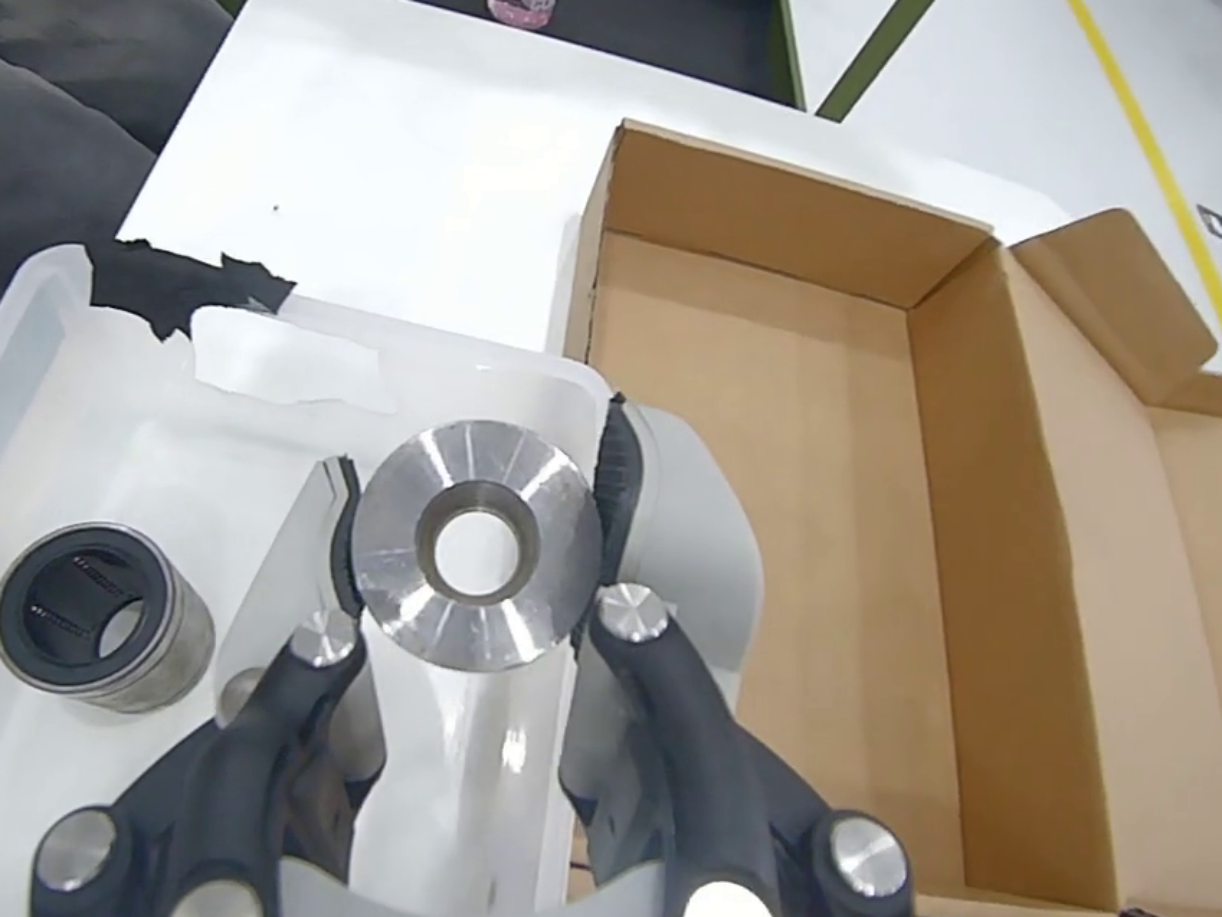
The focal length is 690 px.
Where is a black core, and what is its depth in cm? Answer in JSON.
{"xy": [102, 624], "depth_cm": 23.9}
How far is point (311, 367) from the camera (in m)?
0.25
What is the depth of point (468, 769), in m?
0.27
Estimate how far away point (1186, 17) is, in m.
2.38
